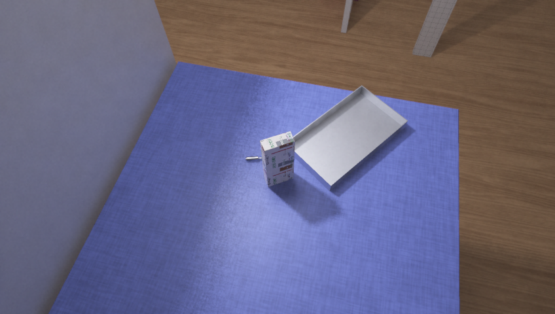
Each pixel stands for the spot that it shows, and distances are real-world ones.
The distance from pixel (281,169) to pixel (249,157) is 10.8 centimetres.
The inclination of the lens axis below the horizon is 60°.
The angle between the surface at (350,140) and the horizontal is 0°.
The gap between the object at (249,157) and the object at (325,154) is 5.3 centimetres.
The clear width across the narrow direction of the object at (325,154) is 14.5 centimetres.
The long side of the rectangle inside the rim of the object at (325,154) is 25.6 centimetres.
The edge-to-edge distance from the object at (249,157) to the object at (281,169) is 4.4 centimetres.
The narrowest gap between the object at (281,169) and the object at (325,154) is 3.0 centimetres.
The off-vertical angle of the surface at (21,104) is 0°.
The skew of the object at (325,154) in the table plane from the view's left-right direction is 41°.
